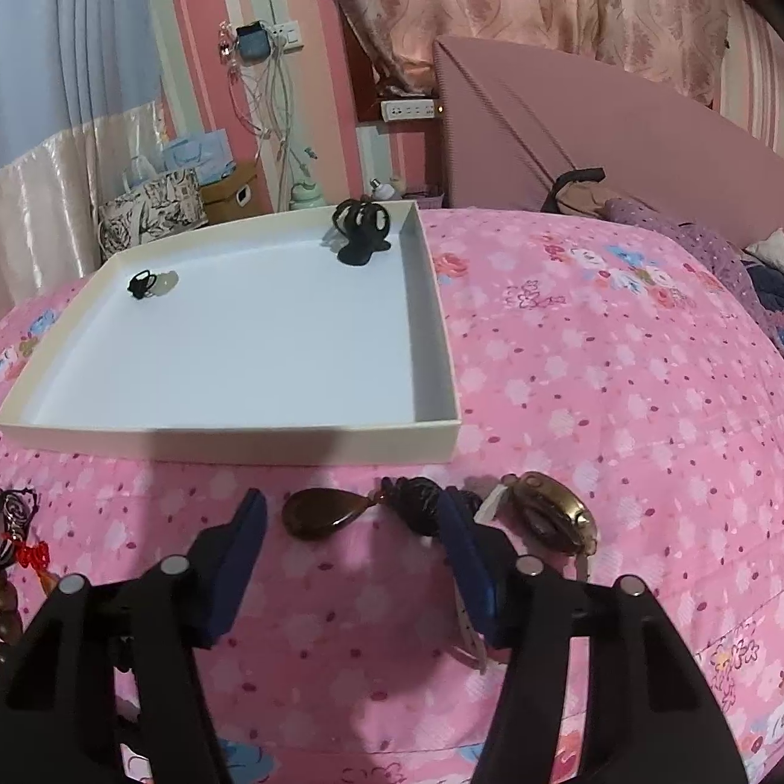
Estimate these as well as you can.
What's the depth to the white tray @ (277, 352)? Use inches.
~9.3 in
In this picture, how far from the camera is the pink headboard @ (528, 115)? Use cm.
~68.6 cm
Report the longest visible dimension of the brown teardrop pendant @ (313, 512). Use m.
~0.036 m
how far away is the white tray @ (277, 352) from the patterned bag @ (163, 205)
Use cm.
~64.3 cm
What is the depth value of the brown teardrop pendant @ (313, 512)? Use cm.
~15.8 cm
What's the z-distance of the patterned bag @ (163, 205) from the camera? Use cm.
~63.3 cm
